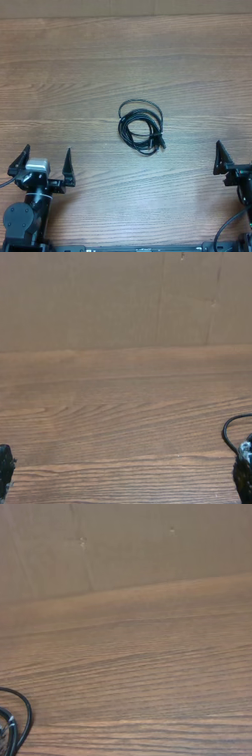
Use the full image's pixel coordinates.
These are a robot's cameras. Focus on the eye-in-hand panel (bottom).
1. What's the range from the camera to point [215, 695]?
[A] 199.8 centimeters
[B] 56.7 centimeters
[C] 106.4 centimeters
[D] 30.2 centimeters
[D]
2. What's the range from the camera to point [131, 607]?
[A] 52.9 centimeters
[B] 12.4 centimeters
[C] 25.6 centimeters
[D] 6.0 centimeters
[A]
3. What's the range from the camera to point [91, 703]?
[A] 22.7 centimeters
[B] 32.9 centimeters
[B]
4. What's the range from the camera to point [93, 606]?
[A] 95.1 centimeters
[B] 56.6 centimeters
[B]
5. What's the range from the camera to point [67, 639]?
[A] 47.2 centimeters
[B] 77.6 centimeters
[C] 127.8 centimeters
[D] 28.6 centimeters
[A]
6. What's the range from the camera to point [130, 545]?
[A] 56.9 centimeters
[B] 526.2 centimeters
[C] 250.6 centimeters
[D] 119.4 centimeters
[A]
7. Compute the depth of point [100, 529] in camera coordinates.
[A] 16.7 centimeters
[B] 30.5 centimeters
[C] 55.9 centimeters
[C]
